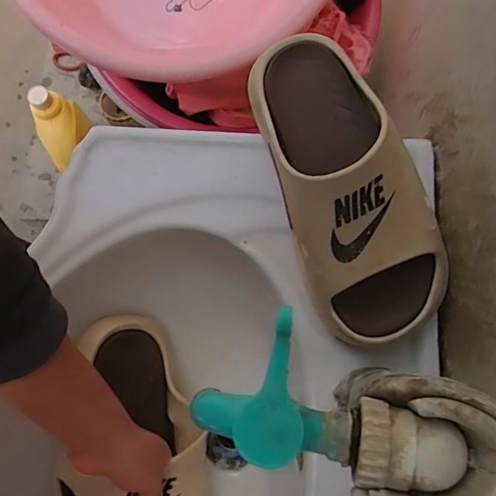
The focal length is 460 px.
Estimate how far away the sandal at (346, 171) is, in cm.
37.0
